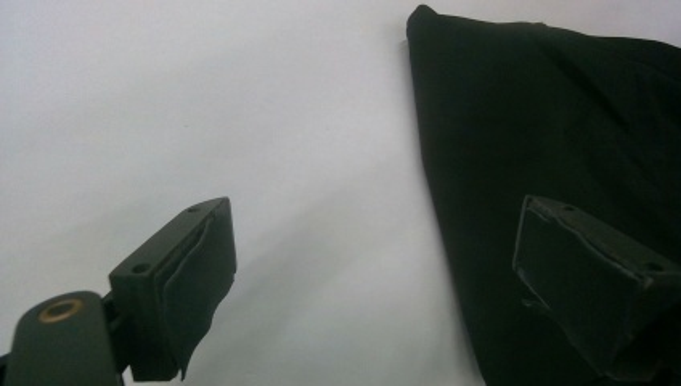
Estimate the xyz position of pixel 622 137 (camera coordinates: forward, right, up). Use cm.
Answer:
(20.0, 16.3, 3.2)

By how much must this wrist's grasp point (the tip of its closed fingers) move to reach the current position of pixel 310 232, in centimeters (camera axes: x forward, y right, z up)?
(3.4, -2.2, -0.9)

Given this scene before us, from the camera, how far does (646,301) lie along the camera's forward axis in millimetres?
60

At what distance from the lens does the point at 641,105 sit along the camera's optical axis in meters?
0.210

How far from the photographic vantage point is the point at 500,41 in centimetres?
20.2

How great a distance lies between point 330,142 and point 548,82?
13.6 cm

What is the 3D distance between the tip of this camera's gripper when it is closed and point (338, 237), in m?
0.039

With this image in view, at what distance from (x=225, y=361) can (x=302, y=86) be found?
12.7 centimetres

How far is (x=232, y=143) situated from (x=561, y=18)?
0.258 metres

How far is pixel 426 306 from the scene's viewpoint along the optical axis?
0.478 ft

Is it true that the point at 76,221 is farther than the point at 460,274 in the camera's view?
No

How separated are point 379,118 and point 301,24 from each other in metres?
0.071

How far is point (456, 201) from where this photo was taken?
16.3 cm

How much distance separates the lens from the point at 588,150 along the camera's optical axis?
0.191 metres

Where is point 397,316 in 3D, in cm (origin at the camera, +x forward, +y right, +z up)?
(14.1, 2.3, -5.0)

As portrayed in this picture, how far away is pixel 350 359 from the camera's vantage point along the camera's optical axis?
0.131 m

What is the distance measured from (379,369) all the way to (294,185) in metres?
0.081

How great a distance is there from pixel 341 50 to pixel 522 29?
0.115 metres

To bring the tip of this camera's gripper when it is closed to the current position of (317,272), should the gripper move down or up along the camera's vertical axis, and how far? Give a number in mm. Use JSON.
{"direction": "down", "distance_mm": 25}

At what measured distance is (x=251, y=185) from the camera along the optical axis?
0.491 feet

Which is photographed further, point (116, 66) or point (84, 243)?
point (116, 66)

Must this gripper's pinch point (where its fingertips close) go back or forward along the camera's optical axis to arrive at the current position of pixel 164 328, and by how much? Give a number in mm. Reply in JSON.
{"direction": "back", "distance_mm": 50}

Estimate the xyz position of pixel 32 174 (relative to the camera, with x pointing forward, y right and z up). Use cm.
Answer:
(13.1, -11.7, 0.7)

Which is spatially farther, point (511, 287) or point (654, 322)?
point (511, 287)

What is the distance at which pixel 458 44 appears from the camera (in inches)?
7.64

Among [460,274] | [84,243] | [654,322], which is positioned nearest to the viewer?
[654,322]

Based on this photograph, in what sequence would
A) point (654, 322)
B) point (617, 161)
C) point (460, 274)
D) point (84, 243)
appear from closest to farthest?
point (654, 322)
point (84, 243)
point (460, 274)
point (617, 161)
